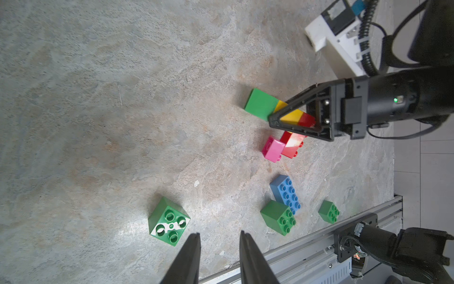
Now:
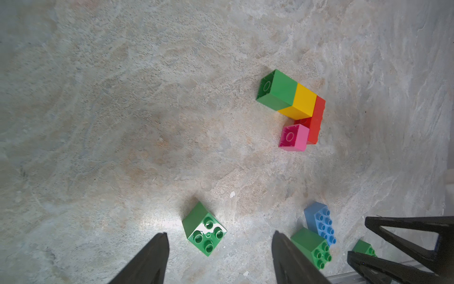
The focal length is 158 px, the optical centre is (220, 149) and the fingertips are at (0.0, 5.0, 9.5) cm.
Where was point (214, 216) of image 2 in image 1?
[181, 207]
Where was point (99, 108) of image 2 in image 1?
[29, 121]
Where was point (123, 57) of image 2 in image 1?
[46, 62]
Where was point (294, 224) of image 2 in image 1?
[262, 199]
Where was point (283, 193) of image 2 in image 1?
[247, 172]
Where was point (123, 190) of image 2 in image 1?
[76, 202]
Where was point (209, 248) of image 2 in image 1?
[174, 238]
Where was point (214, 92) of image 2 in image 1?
[160, 85]
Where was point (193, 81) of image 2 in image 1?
[135, 77]
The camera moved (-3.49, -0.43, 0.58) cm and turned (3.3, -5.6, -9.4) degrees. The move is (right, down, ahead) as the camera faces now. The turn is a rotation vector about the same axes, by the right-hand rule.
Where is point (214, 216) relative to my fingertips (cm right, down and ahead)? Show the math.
Match in image 1: (181, 207)
Lens distortion: small
Without the rotation = (181, 207) rotated by (-3.3, 5.6, 9.4) degrees = (187, 210)
Disparity in x = 187 - 214 = -27 px
Pixels from centre = 187 - 220 = -33 px
Depth = (focal length * move right - pixels from centre * move ahead) / disparity = (158 * (-3.49) - (-33) * 0.58) / (-27) = (-551.42 - (-19.14)) / (-27) = -532.28 / (-27) = 19.7 cm
Right of the camera: about -0.7 cm
Down from the camera: about 7.8 cm
From the fingertips = (right, down, depth) - fingertips = (-0.7, 7.8, 19.7) - (0.0, 5.0, 9.5) = (-0.7, 2.8, 10.2) cm
Between the fingers? no
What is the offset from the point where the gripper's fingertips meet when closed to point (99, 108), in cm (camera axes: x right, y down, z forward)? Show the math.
Match in image 1: (29, 121)
Lens distortion: small
Without the rotation = (29, 121) rotated by (-3.3, 5.6, 9.4) degrees = (70, 106)
Disparity in x = 70 - 99 = -29 px
Pixels from centre = 70 - 220 = -150 px
Depth = (focal length * move right - pixels from centre * move ahead) / disparity = (158 * (-3.49) - (-150) * 0.58) / (-29) = (-551.42 - (-87)) / (-29) = -464.42 / (-29) = 16.0 cm
Right of the camera: about -12.2 cm
Down from the camera: about -3.9 cm
From the fingertips = (right, down, depth) - fingertips = (-12.2, -3.9, 16.0) - (0.0, 5.0, 9.5) = (-12.2, -8.9, 6.5) cm
Between the fingers? no
